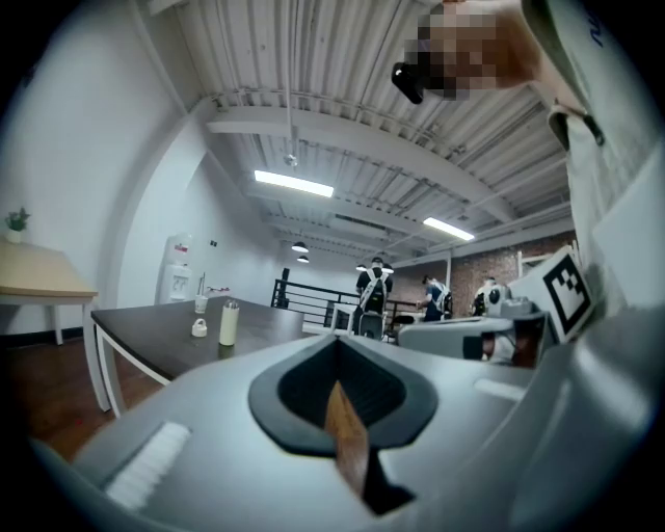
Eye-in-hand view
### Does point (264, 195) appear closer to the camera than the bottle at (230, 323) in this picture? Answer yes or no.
No.

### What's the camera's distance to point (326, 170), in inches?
It's 97.0 inches away.

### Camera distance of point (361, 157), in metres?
Depth: 2.036 metres.

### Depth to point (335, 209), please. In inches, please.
Approximately 127.4 inches.

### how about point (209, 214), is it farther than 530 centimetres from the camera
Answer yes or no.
No.

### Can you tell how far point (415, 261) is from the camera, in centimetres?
Estimated at 467.8 centimetres.

